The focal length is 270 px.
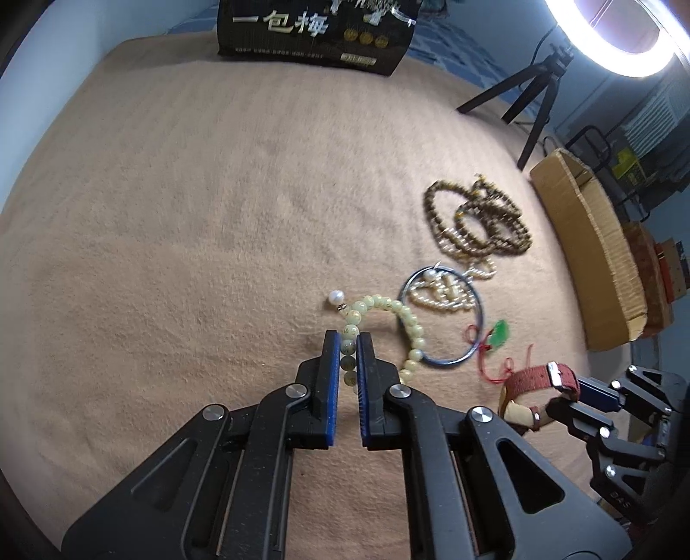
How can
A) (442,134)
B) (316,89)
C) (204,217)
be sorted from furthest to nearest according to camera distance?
(442,134) > (316,89) > (204,217)

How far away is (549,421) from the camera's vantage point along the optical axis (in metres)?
0.11

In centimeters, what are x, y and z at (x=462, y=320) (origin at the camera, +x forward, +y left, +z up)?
(17.3, -8.2, -3.4)

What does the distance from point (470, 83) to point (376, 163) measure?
37.2 cm

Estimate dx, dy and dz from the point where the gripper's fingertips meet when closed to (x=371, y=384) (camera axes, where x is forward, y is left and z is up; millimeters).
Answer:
(-49, -9, -2)

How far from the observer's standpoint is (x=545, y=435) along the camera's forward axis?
156mm

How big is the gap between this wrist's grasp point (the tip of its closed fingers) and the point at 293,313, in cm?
3.5

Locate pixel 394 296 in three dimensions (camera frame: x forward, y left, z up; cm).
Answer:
(16.7, -3.1, -1.6)

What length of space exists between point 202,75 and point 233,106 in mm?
88

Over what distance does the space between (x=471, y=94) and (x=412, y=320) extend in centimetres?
41.7

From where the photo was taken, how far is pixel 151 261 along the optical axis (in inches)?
5.19

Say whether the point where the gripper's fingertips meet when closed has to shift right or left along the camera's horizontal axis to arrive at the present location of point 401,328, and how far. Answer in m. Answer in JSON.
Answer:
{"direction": "right", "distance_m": 0.035}

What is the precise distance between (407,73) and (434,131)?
0.482ft

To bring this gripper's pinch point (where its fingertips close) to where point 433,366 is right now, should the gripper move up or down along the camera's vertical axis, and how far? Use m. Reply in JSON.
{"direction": "down", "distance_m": 0.026}

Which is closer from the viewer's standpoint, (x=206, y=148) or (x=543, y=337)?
(x=206, y=148)

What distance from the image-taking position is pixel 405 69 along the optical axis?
1.015 feet

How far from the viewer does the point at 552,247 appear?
0.24 metres

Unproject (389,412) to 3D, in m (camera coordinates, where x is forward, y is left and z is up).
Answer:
(0.072, -0.013, -0.043)

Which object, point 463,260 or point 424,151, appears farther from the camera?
point 424,151

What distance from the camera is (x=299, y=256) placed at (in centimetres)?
16.0

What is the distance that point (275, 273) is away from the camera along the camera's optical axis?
0.500ft

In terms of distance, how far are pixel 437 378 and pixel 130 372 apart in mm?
188

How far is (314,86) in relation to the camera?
9.13 inches

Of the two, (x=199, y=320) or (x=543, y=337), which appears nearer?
(x=199, y=320)

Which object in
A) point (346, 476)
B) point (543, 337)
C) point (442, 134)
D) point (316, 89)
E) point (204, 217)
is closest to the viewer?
point (346, 476)

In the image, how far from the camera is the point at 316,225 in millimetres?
171

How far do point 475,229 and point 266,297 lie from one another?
7.03 inches
